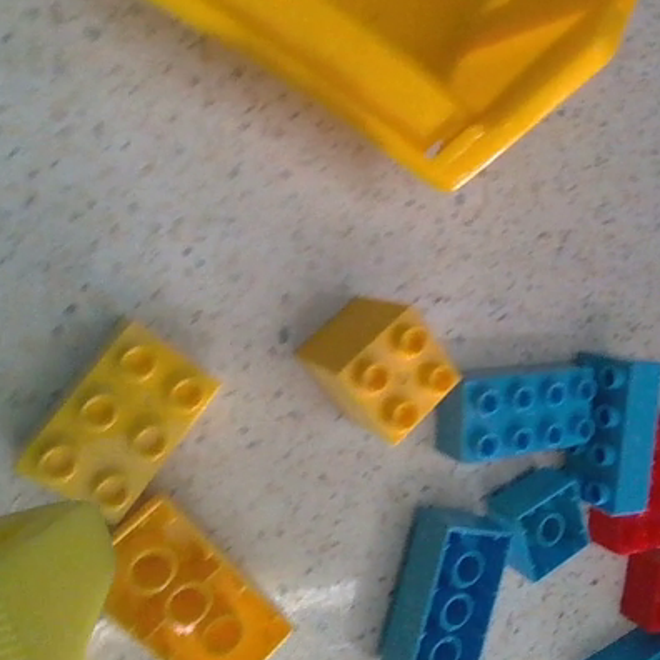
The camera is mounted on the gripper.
The yellow-orange bin at (440,25) remains still. In the picture, must the yellow square brick at (377,359) travel down or up to get to it?
=> Up
To get the yellow-orange bin at (440,25) to the horizontal middle of the wrist-camera image, which way does it need to be moved sideways?
=> Left
How should the gripper move sideways to line up with the yellow square brick at (377,359): to the left or to the right?
=> Left
